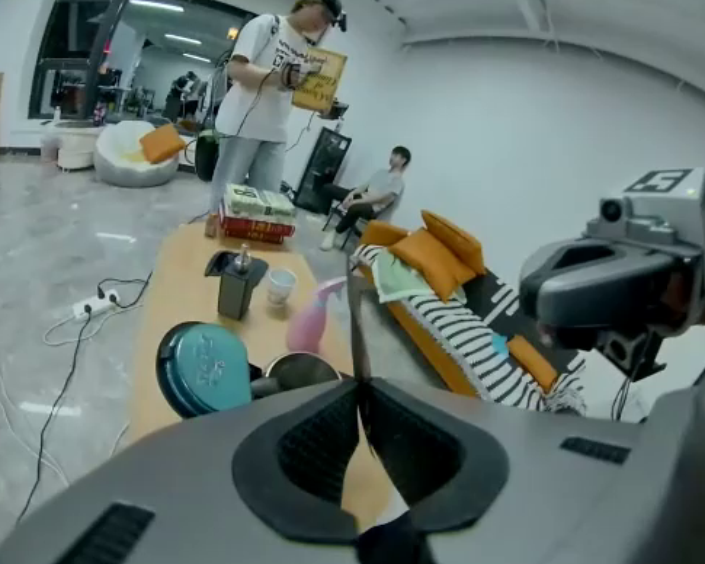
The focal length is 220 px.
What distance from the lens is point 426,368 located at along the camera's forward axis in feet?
4.359

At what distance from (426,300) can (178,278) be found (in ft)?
3.891

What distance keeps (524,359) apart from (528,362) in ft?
0.101

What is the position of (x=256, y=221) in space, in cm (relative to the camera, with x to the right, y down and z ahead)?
(-34.7, -21.6, 74.4)

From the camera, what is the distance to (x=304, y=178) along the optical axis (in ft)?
8.758

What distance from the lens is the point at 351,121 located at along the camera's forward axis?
8.423ft

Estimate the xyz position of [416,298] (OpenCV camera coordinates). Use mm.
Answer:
(379, 100, 1269)

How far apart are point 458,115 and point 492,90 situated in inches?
15.80

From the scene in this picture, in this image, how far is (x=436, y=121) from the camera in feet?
6.123

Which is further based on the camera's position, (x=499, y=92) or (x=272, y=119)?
(x=499, y=92)

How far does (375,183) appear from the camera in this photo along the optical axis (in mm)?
2318

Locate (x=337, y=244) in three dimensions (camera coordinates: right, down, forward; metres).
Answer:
(-0.153, -0.388, 2.266)

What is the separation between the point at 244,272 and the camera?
0.449 metres

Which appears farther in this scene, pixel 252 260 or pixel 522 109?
pixel 522 109

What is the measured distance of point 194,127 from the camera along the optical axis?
235.7 centimetres

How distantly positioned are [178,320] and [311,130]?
2999 millimetres

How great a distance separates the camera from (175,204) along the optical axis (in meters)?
1.581

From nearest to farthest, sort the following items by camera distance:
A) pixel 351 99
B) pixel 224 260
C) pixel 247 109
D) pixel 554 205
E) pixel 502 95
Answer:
1. pixel 224 260
2. pixel 247 109
3. pixel 554 205
4. pixel 502 95
5. pixel 351 99

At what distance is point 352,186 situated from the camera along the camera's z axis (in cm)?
291.5

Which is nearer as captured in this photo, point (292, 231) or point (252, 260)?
point (252, 260)

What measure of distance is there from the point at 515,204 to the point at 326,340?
1.671 metres

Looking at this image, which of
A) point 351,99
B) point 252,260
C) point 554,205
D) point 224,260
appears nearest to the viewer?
point 224,260

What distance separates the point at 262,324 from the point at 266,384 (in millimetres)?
346
